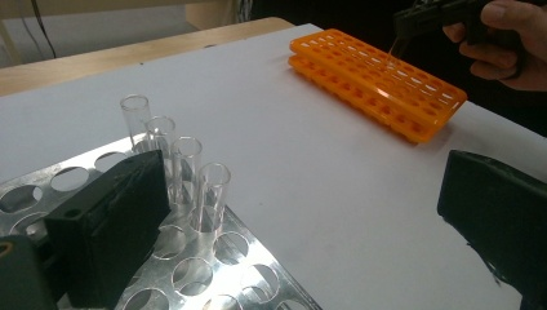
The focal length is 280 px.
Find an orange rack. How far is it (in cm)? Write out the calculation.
Position in the image: (399, 94)
Edges: (291, 43), (446, 120)
Size in pixels = sqrt((446 - 291)^2 + (120 - 43)^2) = 173 px
Actual size ≈ 23.7 cm
Distance = focal length * actual size / size in pixels = 280 * 23.7 / 173 = 38.4 cm
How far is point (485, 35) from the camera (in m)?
0.296
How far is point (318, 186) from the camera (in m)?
0.286
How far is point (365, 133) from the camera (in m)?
0.364
